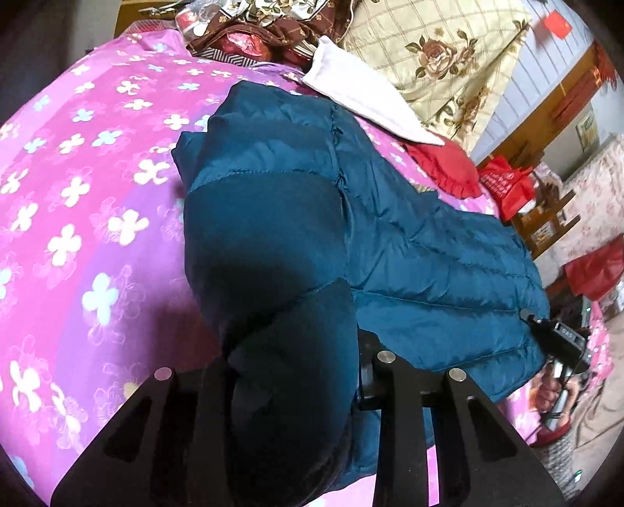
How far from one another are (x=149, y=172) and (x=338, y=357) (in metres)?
0.26

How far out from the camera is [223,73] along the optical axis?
0.39 m

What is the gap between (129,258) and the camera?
0.16 meters

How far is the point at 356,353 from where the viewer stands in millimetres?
74

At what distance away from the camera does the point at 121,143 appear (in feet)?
0.67

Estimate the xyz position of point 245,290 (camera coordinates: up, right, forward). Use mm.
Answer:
(-12, -22, 81)

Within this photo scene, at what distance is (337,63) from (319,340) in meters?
0.72

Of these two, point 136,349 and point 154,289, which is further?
point 154,289

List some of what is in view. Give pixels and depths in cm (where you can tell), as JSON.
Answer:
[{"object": "cream rose-patterned quilt", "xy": [440, 54]}, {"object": "teal quilted puffer jacket", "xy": [409, 249]}, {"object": "white cloth", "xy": [362, 97], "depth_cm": 50.2}]

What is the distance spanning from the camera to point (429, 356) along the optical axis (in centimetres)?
15.7

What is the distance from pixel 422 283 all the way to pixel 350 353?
0.13 metres

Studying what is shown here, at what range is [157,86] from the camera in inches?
11.07

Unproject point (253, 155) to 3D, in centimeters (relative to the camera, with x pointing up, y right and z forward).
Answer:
(5.2, -2.9, 11.5)

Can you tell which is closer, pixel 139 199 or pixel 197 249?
pixel 197 249

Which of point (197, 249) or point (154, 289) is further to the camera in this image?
point (154, 289)

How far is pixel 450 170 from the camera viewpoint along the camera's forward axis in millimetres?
557

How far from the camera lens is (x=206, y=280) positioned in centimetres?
8.9

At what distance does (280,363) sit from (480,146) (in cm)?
155.7
